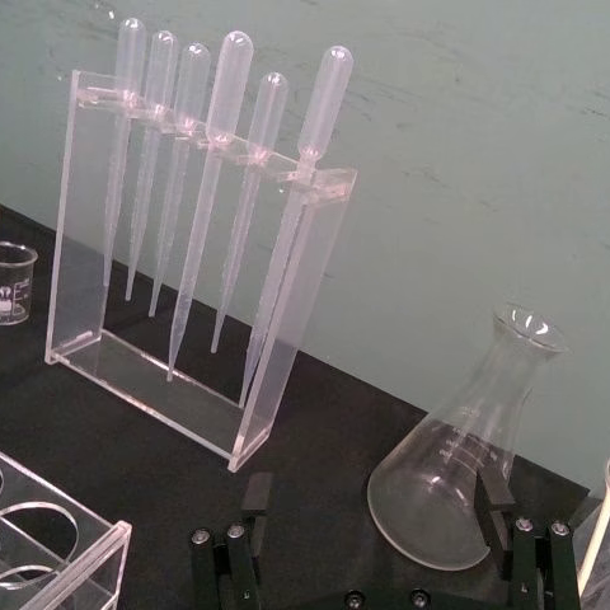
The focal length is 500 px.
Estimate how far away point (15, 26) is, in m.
0.76
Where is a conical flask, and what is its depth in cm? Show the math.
Location: (423, 483)
Opposite edges: (411, 558), (508, 306)
Size in pixels = √((508 - 411)² + (558 - 306)²) = 270 px
Actual size ≈ 15.6 cm
Distance from the camera = focal length × actual size / size in pixels = 500 × 15.6 / 270 = 28.9 cm
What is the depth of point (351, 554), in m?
0.28
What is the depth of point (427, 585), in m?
0.28
